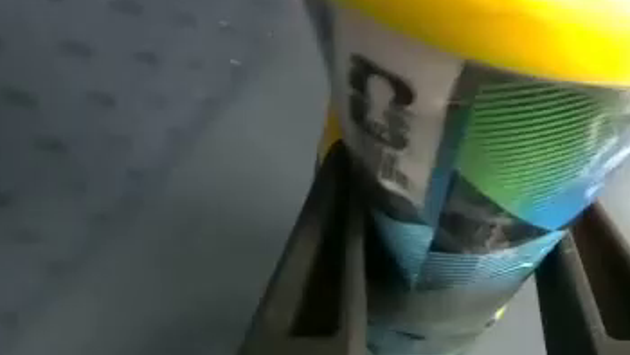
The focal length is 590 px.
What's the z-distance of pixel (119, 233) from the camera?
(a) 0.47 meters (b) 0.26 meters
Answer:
(b) 0.26 meters
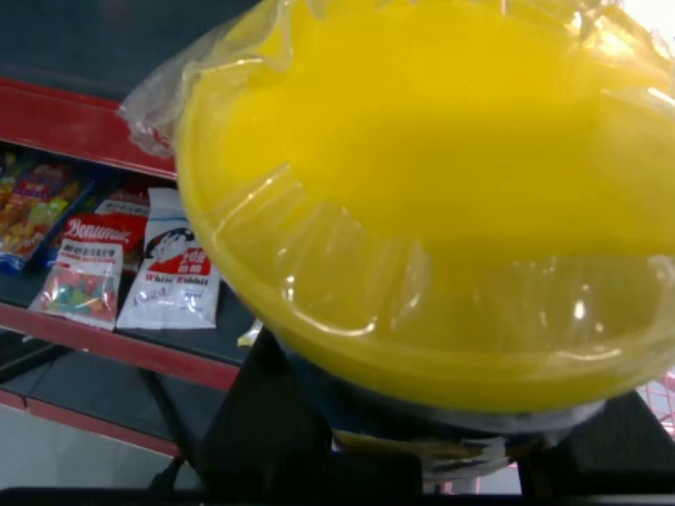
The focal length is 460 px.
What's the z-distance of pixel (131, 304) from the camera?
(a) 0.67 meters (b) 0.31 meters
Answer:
(a) 0.67 meters
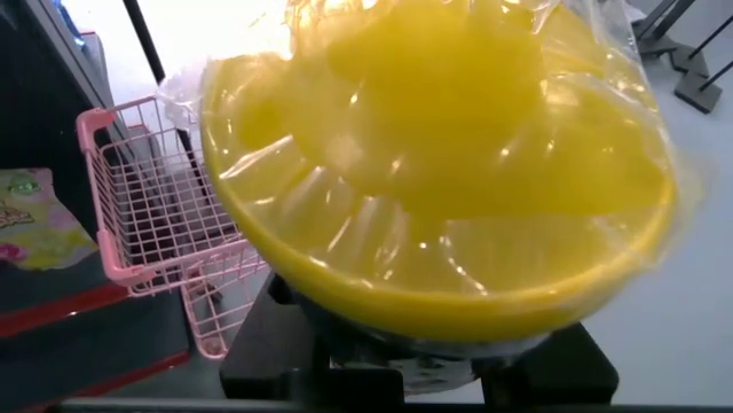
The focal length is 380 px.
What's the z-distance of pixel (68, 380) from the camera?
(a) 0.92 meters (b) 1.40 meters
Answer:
(a) 0.92 meters
